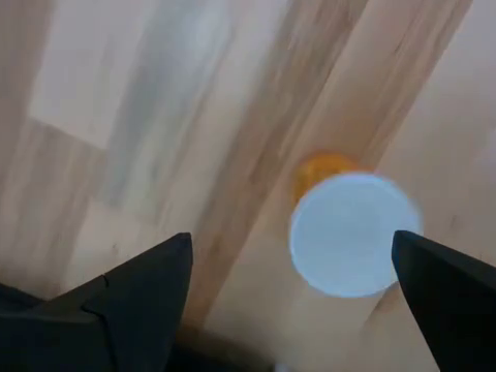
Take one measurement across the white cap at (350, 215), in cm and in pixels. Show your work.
Real size ≈ 4.4 cm
Edges: (314, 288), (372, 173)
Size in the image = √((372 - 314)² + (288 - 173)²) = 129 px
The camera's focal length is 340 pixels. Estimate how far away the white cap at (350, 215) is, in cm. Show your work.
Distance = focal length × real size / size in the image = 340 × 4.4 / 129 = 11.6 cm
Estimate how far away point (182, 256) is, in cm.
9.4
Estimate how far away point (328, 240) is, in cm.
11.2
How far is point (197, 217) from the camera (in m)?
0.181
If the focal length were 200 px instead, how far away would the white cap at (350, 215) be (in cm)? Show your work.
Distance = focal length × real size / size in the image = 200 × 4.4 / 129 = 6.8 cm
